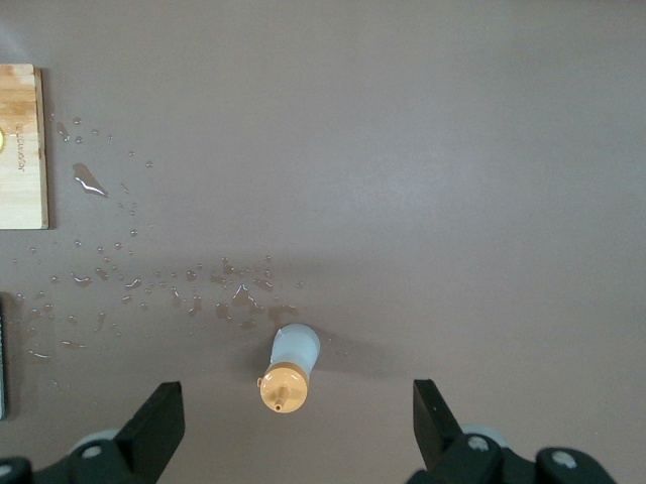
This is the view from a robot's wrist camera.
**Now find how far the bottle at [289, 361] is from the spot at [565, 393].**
approx. 0.439 m

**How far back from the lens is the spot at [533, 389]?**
approx. 0.591 m

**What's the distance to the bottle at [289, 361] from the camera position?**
approx. 0.461 m

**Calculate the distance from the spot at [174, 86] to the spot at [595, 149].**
approx. 0.626 m

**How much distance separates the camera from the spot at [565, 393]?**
approx. 0.590 m

